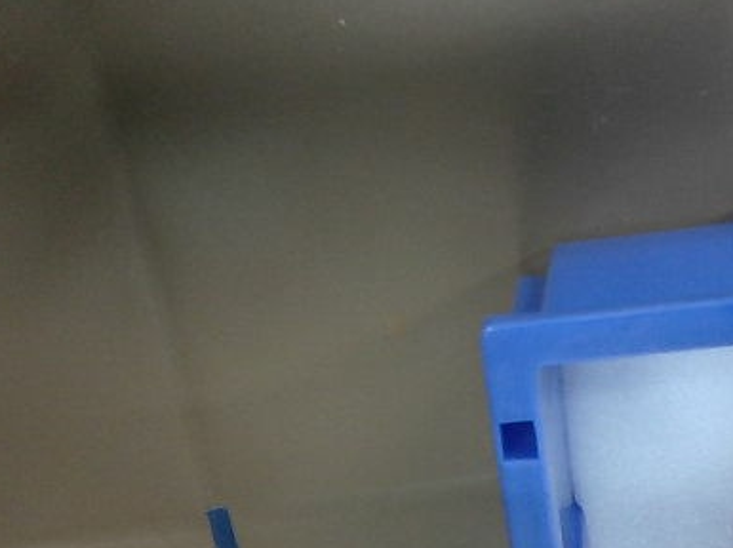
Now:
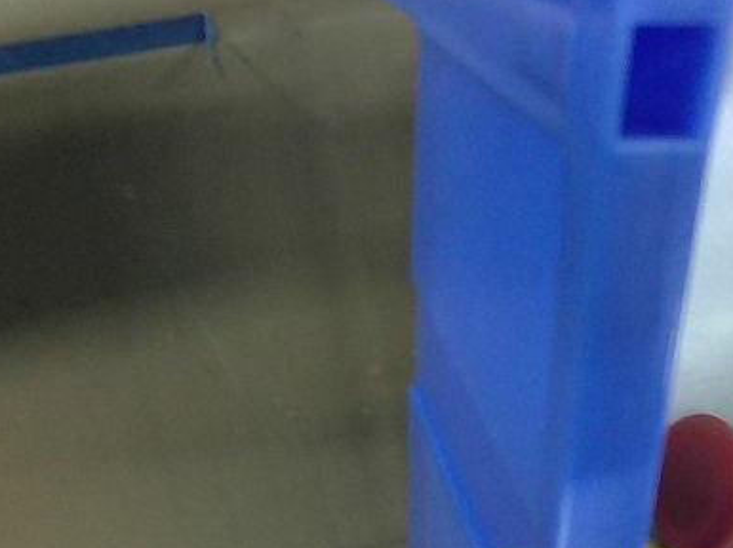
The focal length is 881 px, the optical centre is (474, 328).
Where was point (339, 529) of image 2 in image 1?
out of view
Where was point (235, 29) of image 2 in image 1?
out of view
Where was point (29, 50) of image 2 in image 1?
out of view
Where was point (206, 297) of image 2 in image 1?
out of view
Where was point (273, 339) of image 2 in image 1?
out of view
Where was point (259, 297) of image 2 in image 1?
out of view
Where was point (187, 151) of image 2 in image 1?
out of view
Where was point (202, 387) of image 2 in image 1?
out of view
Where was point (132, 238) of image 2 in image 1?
out of view
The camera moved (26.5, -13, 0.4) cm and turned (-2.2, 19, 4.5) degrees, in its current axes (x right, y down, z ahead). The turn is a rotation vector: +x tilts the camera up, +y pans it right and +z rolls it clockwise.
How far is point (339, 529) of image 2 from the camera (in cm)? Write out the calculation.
Same point in image 1: out of view, so can't triangulate
Depth by eye ≈ 39.2 cm
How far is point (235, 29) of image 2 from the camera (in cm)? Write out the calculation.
Same point in image 1: out of view, so can't triangulate
Depth by eye ≈ 31.8 cm
